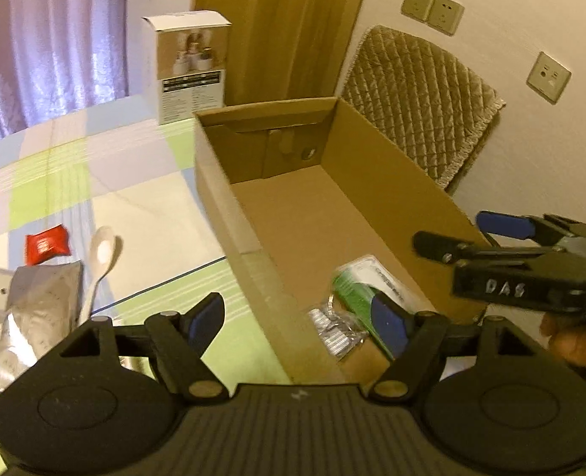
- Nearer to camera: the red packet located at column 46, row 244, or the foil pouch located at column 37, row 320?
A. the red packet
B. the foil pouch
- B
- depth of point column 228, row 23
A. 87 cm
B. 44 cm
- B
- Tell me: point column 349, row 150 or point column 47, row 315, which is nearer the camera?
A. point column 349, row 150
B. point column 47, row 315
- B
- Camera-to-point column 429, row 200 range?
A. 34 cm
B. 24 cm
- A
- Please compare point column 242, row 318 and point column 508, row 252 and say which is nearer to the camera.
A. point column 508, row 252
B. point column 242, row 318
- A
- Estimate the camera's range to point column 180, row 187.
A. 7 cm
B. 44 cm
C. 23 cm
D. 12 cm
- B
